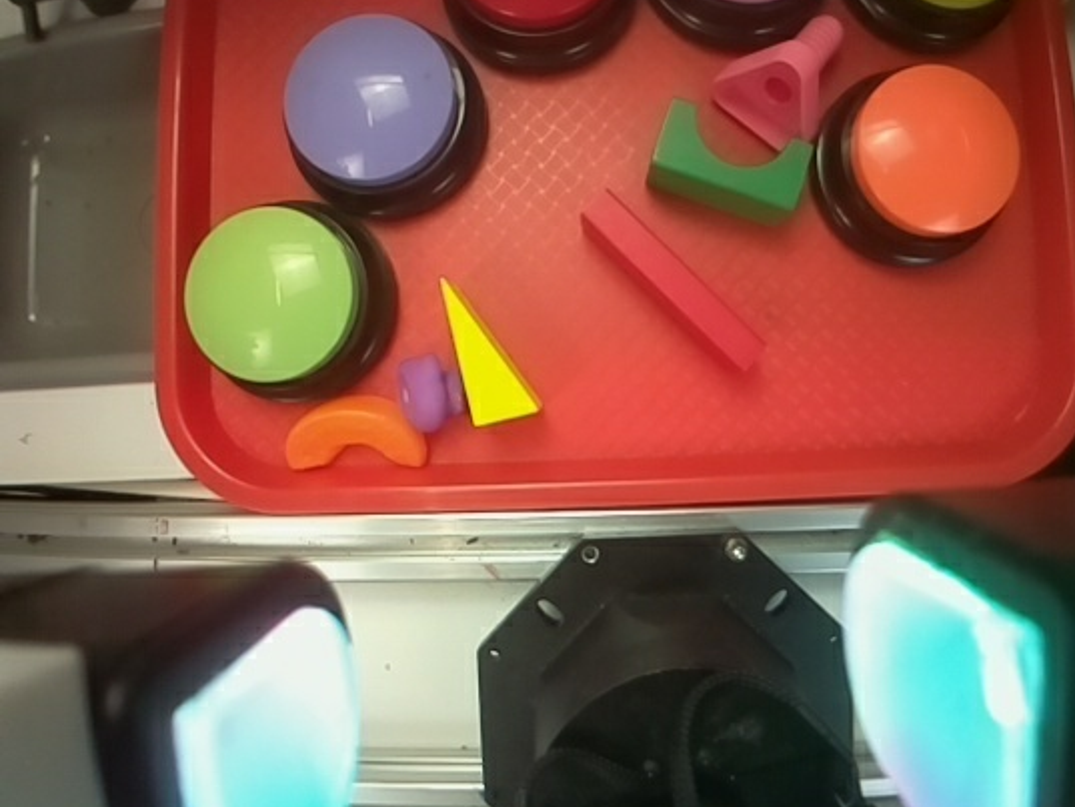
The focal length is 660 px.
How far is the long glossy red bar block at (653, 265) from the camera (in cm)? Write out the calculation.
True span ≈ 9.0 cm
Opposite edges: (591, 206), (755, 364)
Span in the image = √((755 − 591)² + (364 − 206)²) = 228 px
Distance from the camera = focal length × true span ÷ span in the image = 660 × 9.0 ÷ 228 = 26.1 cm
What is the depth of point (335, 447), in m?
0.28
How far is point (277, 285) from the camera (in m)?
0.26
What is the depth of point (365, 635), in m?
0.28
